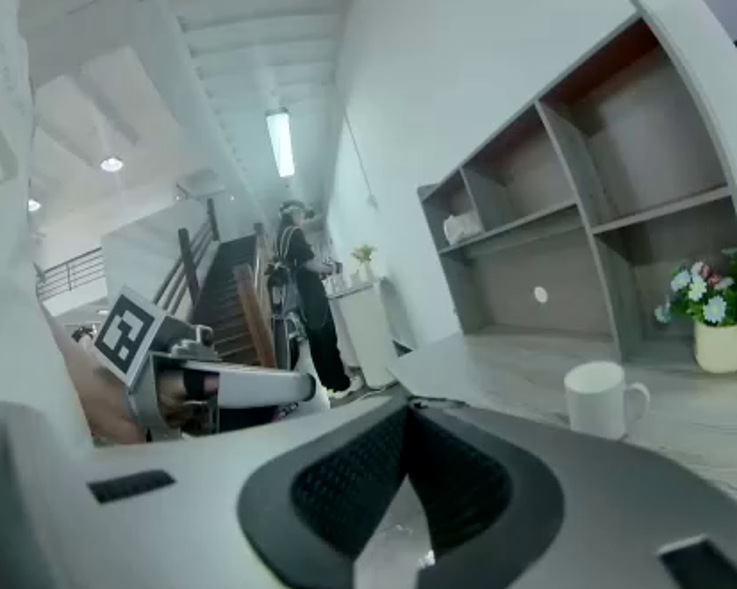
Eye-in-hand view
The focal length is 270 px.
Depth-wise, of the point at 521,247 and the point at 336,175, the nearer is the point at 521,247.
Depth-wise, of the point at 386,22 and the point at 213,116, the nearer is the point at 386,22.
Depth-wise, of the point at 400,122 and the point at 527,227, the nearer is the point at 527,227.
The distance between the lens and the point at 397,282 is 214 centimeters.
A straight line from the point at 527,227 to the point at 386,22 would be 128 centimeters long.
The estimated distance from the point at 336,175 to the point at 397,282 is 166 centimeters.
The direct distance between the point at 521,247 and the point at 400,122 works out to 95 centimeters.
